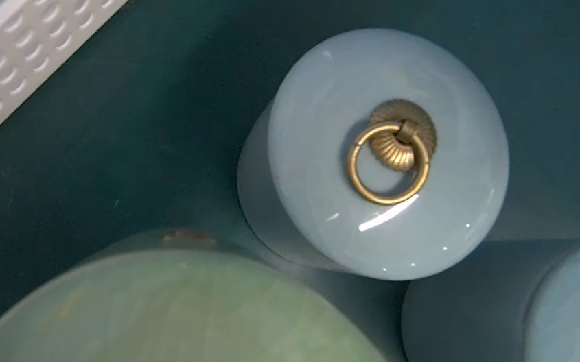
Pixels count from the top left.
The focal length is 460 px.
The spot at pixel (211, 210) and the spot at pixel (322, 251): which of them is farther from the lens?
the spot at pixel (211, 210)
Quick one: how much further out is the spot at pixel (124, 110) than the spot at pixel (117, 297), in cm?
15.7 centimetres
Tell me how far into the scene the spot at pixel (51, 322) sits, measured from the camera. I need it in cm.
6.0 centimetres
